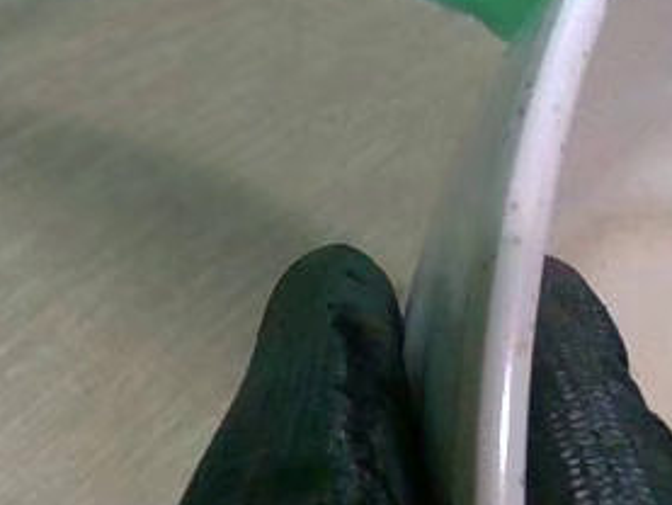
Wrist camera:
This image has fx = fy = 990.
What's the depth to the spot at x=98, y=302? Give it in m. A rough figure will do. 0.24 m, roughly.
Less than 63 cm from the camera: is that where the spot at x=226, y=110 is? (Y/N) Y
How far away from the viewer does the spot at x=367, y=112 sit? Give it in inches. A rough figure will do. That's 12 in.
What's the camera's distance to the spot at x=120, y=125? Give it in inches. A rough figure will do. Roughly 11 in.
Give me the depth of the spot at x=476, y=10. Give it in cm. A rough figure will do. Maybe 37 cm.
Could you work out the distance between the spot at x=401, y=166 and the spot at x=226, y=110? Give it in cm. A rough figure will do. Somewhere around 6 cm.
